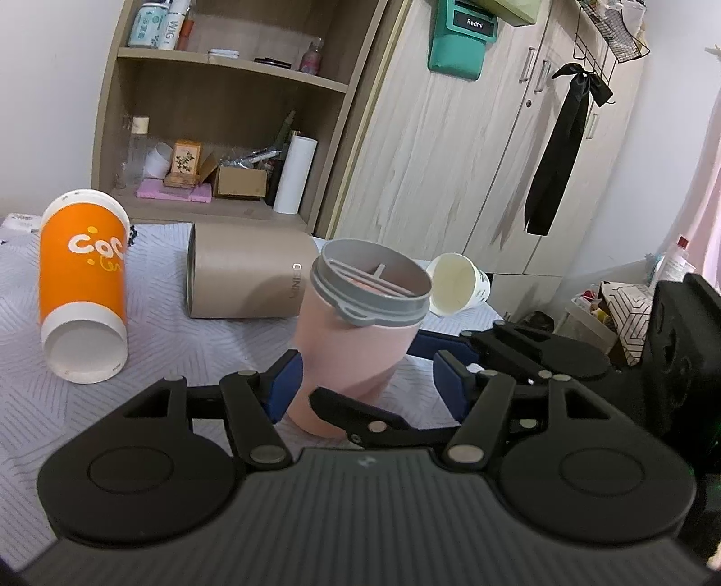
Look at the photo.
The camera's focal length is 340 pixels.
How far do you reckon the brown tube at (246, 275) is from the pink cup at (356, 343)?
12.2 cm

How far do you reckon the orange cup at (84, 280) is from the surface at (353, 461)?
19.1 cm

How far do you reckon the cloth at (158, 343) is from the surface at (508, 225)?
93.3 cm

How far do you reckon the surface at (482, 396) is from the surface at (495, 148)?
79.9 cm

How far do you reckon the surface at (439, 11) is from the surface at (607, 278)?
119.3 cm

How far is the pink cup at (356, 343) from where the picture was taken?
14.9 cm

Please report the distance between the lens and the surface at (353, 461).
5.7 cm

